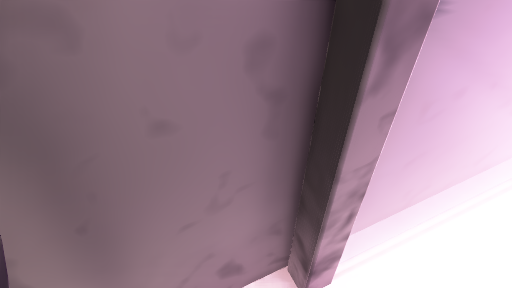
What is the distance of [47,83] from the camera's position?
11.6cm

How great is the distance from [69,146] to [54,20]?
1.69 inches

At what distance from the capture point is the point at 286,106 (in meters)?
0.171

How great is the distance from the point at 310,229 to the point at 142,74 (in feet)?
0.438

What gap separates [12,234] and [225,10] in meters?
0.103

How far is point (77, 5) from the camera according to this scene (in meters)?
0.105

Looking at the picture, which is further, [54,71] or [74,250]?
[74,250]

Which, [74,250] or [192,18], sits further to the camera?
[74,250]

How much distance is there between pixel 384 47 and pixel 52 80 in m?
0.093

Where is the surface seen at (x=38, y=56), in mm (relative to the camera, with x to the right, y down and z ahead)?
(-53, -21, 110)

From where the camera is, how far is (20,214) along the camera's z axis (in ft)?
0.479

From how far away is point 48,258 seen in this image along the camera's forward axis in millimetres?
170

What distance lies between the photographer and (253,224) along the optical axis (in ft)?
0.753

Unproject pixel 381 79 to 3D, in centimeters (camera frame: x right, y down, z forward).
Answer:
(4.0, -2.1, 14.5)

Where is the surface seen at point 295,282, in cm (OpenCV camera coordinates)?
(2.5, 8.8, 28.7)

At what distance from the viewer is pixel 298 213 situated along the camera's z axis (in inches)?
9.35

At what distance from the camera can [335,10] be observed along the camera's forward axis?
14.2cm

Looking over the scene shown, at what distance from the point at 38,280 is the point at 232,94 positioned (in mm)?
108

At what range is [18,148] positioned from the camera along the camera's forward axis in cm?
12.7

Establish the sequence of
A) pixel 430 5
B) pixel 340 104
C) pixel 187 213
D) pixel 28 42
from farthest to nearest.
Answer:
pixel 187 213
pixel 340 104
pixel 430 5
pixel 28 42

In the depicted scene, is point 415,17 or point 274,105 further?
point 274,105

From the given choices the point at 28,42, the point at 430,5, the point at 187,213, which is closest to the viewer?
the point at 28,42

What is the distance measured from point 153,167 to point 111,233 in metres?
0.038
